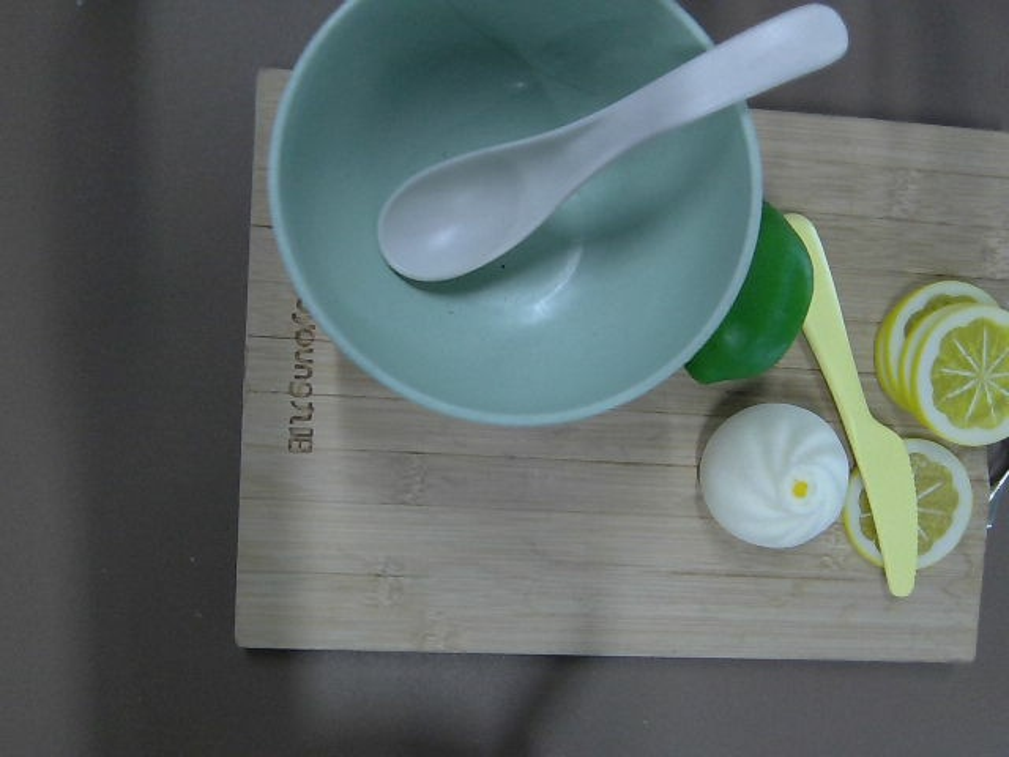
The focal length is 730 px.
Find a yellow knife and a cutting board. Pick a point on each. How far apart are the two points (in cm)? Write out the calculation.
Yellow knife: at (877, 448), depth ≈ 31.5 cm
Cutting board: at (401, 527), depth ≈ 30.5 cm
Offset across the image ≈ 20.7 cm
Depth offset = 31.5 - 30.5 = 1.0 cm
Total distance = √(offset across the image² + depth offset²) = √(20.7² + 1.0²) = 20.7 cm
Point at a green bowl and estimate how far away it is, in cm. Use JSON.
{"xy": [587, 316], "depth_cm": 24.5}
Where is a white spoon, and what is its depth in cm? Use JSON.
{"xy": [467, 208], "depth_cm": 23.8}
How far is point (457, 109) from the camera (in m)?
0.244
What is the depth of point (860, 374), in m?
0.319
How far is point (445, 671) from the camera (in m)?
0.325
